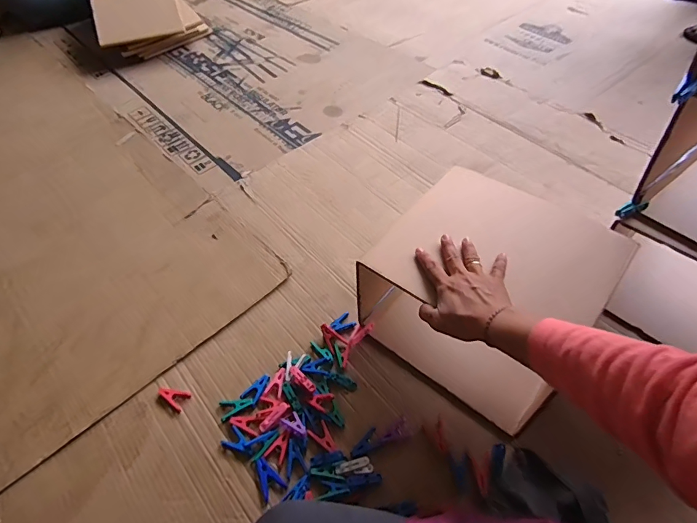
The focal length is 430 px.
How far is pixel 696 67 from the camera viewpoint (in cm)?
45.8

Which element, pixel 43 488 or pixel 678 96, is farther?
pixel 43 488

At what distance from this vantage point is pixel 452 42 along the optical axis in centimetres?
128.3

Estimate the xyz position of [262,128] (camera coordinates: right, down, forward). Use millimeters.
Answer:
(-225, -346, 1112)

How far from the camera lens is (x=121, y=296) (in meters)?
0.817

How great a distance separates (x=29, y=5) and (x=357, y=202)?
57.51 inches

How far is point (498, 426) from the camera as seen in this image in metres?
0.639

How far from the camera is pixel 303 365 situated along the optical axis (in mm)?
699

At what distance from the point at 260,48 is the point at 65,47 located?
2.159ft

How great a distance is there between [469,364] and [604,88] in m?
0.886

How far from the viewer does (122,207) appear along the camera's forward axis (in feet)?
3.151

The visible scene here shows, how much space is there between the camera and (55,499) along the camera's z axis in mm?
600

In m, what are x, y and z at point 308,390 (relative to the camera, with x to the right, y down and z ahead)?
(-0.063, 0.200, 0.662)

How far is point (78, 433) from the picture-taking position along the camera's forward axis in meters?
0.661

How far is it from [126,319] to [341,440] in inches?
17.75

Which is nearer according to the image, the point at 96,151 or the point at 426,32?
the point at 96,151

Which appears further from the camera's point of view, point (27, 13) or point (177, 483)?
point (27, 13)

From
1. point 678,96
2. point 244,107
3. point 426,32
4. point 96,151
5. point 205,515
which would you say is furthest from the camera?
point 426,32

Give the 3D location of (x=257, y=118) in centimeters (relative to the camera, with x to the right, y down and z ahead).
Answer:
(-24.3, -38.3, 114.1)

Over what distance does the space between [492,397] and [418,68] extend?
95.3cm

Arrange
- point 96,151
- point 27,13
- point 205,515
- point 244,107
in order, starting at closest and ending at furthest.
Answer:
point 205,515 < point 96,151 < point 244,107 < point 27,13

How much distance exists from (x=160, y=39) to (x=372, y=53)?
0.676 metres

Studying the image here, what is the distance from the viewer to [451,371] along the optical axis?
2.299 ft
